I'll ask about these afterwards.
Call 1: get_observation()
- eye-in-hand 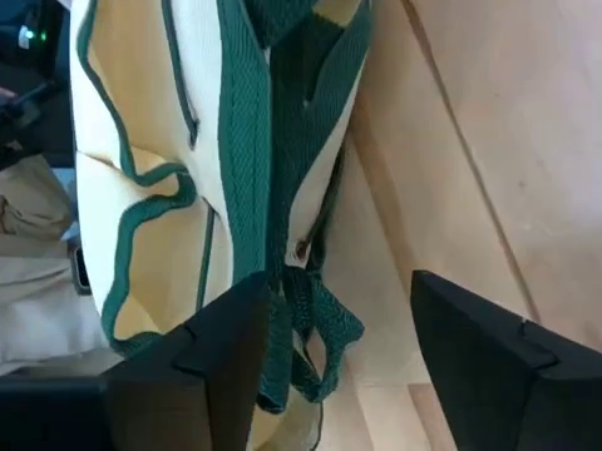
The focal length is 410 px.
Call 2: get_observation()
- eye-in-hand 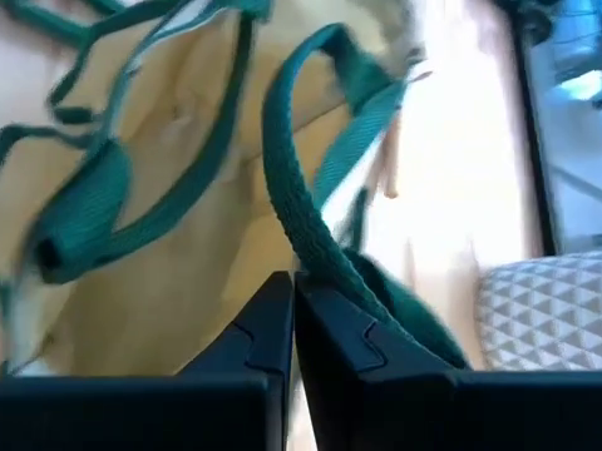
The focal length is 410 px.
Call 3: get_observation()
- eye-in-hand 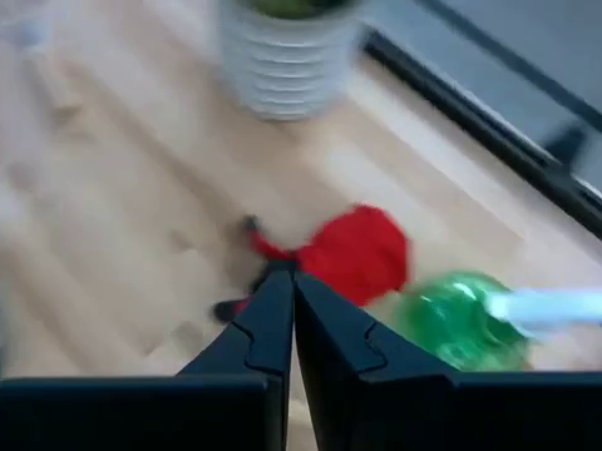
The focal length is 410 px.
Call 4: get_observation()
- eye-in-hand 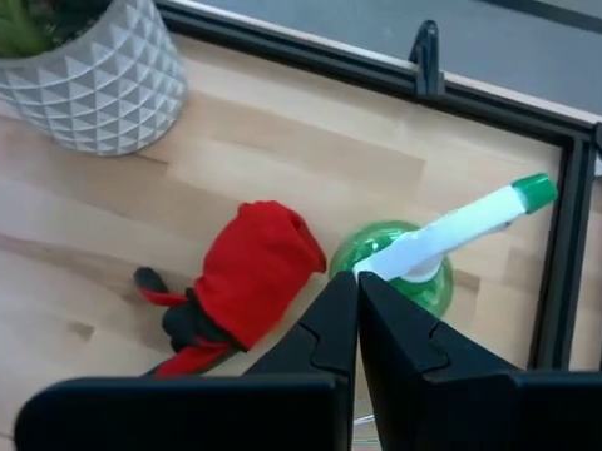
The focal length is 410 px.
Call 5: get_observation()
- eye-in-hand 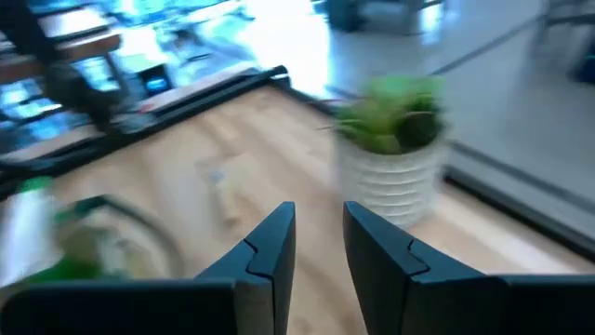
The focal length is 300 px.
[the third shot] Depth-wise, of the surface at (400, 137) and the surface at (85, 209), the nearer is the surface at (85, 209).
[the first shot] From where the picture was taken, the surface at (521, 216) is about 0.120 meters away.
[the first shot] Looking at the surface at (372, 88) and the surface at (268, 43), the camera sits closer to the surface at (268, 43).
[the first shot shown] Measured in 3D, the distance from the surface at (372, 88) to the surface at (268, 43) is 0.071 meters.
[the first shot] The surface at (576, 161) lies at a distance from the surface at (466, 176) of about 0.032 meters.
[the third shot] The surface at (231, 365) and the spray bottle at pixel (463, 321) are 0.290 meters apart.
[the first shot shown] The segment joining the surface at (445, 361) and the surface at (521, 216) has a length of 0.058 meters.
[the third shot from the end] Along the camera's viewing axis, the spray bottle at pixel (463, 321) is 0.314 meters out.
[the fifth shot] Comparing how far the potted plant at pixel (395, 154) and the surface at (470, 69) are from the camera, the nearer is the potted plant at pixel (395, 154).
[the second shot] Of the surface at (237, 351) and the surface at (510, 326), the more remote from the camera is the surface at (510, 326).
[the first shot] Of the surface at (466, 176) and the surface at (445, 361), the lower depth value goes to the surface at (445, 361).
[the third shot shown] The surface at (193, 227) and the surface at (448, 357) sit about 0.231 meters from each other.
